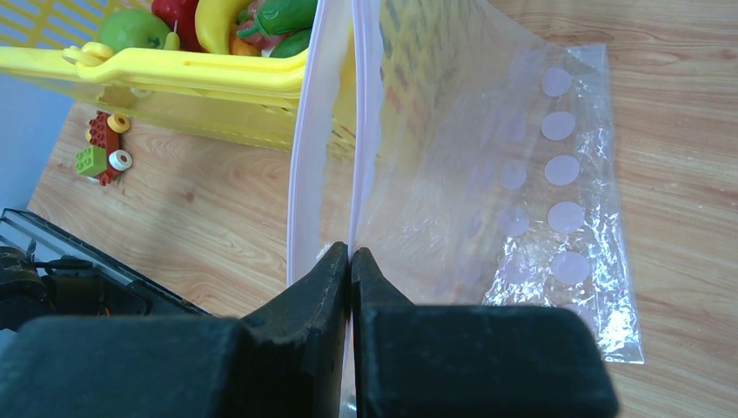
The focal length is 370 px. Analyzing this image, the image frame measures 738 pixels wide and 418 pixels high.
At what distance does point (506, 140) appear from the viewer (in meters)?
0.34

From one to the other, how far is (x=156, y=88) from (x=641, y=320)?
1.167 ft

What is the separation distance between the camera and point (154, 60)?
0.17m

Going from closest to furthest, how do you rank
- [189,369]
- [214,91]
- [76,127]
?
[189,369], [214,91], [76,127]

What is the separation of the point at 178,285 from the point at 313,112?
0.41 metres

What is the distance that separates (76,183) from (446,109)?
58.1 centimetres

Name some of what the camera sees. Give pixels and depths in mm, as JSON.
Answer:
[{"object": "pale zipper", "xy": [303, 174], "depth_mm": 134}]

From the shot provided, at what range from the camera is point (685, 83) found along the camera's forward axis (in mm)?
297

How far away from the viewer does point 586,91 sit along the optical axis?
0.32 meters

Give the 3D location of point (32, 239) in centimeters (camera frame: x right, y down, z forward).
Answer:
(-52.1, 5.0, 57.9)

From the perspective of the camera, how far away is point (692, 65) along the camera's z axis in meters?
0.30

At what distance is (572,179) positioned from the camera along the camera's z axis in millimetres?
313

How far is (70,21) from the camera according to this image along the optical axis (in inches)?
15.83

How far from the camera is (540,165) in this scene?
32.6 centimetres

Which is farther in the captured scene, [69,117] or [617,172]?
[69,117]

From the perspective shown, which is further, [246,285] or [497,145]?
[246,285]

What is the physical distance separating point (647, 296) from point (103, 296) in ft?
1.91

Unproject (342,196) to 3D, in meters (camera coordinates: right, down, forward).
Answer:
(-0.024, -0.011, 0.388)
